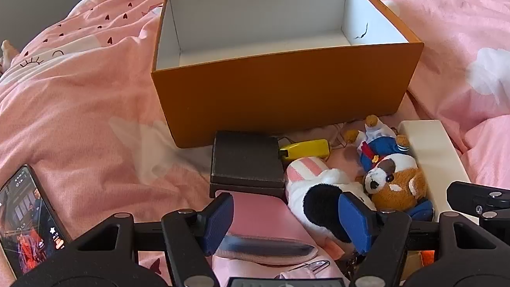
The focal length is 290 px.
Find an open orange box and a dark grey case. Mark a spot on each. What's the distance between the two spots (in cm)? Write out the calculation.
Open orange box: pixel (285, 79), depth ~ 28.7 cm
Dark grey case: pixel (245, 164), depth ~ 28.9 cm
Difference in the image plane ~ 9.4 cm
Depth difference = 28.9 - 28.7 = 0.2 cm
Total distance = sqrt(difference in the image plane**2 + depth difference**2) = sqrt(9.4**2 + 0.2**2) = 9.4 cm
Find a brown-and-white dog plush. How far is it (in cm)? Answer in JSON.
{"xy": [397, 180], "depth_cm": 25.3}
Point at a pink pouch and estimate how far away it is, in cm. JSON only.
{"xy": [260, 220], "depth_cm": 22.2}
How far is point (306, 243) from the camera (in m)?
0.199
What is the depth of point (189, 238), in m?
0.081
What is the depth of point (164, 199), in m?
0.263
